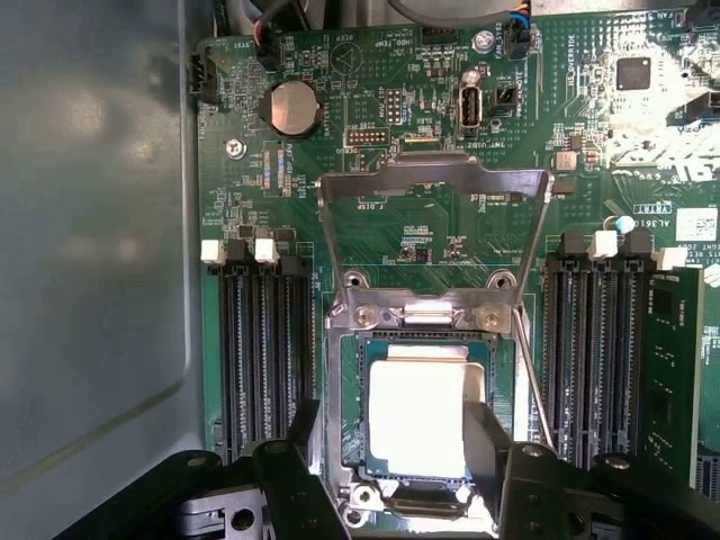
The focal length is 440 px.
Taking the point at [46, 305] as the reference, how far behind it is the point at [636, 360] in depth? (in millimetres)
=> Around 48 mm
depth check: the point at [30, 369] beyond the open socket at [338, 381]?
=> No
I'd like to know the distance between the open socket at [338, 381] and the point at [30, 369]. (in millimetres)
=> Around 101 mm
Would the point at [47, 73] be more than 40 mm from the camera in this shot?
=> Yes
